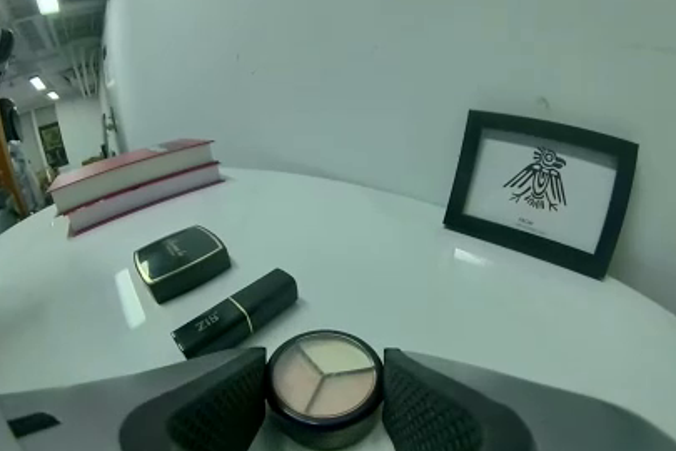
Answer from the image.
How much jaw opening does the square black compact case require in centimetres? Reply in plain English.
Looks like 6.5 centimetres.

